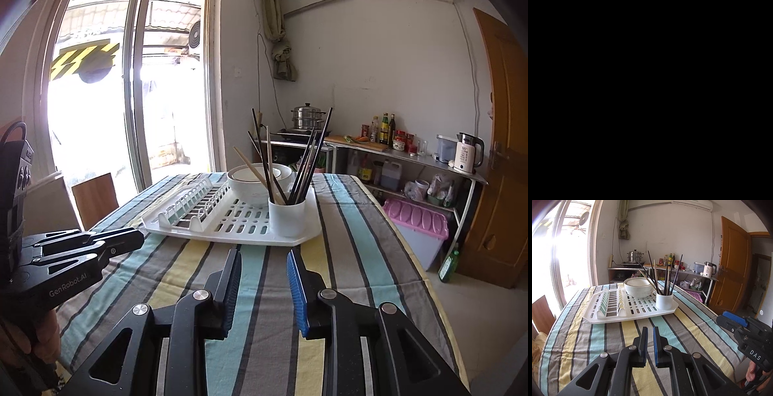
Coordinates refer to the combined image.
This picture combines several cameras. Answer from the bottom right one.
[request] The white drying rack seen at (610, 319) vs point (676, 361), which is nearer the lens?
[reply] Point (676, 361) sits closer.
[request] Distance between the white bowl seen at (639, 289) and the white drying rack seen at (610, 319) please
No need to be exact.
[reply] Close to 17 centimetres.
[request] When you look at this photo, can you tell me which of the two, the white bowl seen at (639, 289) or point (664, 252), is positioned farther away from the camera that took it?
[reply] Point (664, 252).
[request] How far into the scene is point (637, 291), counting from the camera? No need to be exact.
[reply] About 40 centimetres from the camera.
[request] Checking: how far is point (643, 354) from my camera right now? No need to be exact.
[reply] It's roughly 7 centimetres from the lens.
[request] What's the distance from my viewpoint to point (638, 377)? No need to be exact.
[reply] 15 centimetres.
